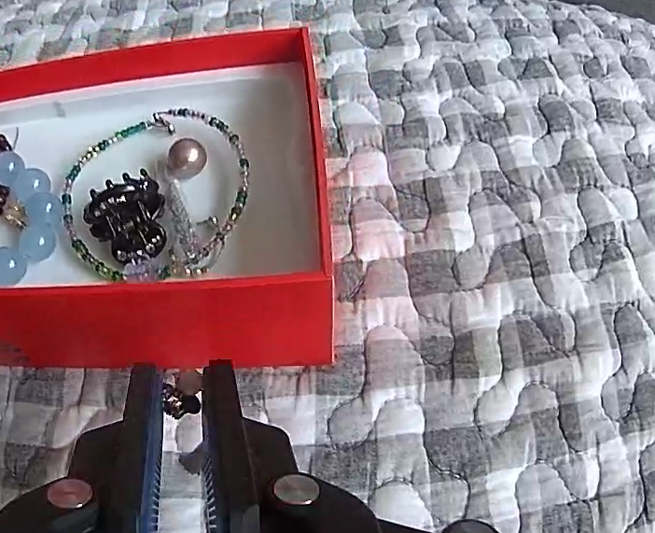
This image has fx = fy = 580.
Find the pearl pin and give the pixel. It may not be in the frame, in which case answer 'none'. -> (186, 156)
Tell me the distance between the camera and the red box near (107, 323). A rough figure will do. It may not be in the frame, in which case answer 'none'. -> Depth: 6in.
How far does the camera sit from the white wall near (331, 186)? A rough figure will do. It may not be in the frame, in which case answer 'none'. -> none
